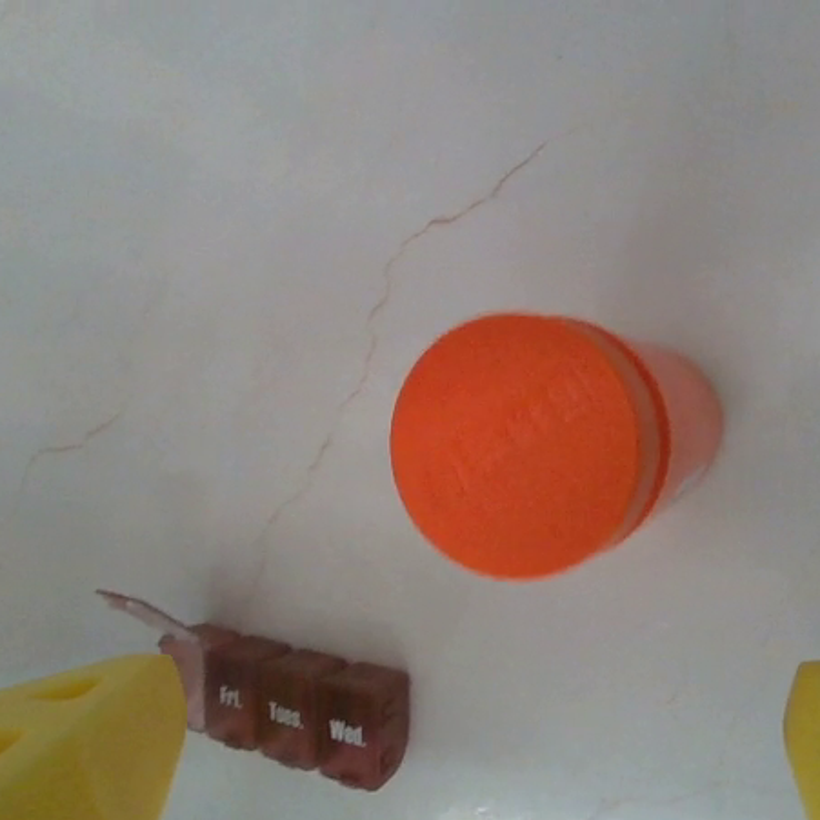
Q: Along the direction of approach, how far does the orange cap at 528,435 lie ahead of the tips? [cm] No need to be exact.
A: 5 cm
